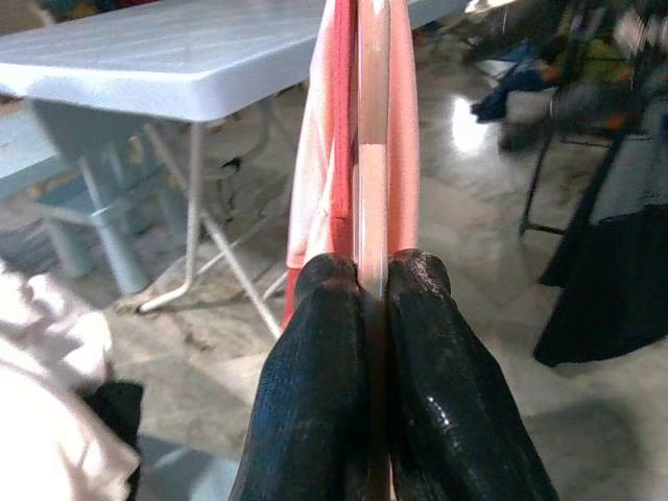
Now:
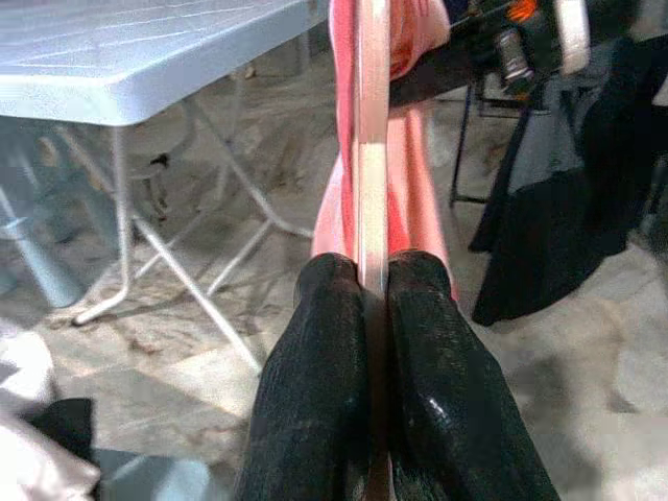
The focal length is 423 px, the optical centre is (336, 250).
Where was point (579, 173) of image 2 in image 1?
out of view
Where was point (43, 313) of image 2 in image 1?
[113, 298]
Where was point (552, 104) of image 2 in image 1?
[652, 129]
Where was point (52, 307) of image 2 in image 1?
[121, 293]
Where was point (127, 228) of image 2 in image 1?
[196, 225]
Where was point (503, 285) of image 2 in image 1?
[574, 323]
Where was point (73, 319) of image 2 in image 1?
[138, 307]
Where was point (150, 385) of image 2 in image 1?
[200, 380]
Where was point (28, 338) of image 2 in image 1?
[94, 317]
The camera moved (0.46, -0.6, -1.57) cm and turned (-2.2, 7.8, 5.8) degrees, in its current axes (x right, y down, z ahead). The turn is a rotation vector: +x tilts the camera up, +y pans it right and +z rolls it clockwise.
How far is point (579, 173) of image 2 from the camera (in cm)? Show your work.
Match in image 1: out of view, so can't triangulate
Depth by eye ~ 79.9 cm
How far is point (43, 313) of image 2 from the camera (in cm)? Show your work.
Match in image 1: (113, 298)
Lens distortion: small
With the camera's turn undone = (113, 298) rotated by (2.2, -7.8, -5.8) degrees = (41, 312)
Shift in x = 41 - 43 = -2 px, too small to triangulate
Depth by eye ~ 117.2 cm
